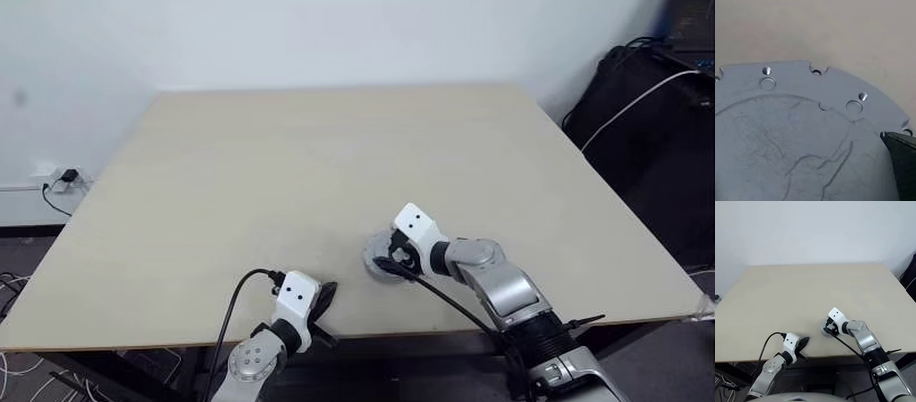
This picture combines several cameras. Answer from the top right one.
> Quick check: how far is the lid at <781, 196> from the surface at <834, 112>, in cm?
around 2.7 centimeters
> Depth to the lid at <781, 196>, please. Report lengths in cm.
around 8.6 centimeters
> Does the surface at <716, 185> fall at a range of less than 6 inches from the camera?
yep
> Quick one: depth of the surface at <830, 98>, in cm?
around 10.7 centimeters
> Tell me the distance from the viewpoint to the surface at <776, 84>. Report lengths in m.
around 0.105 meters
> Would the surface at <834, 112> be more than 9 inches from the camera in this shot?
nope
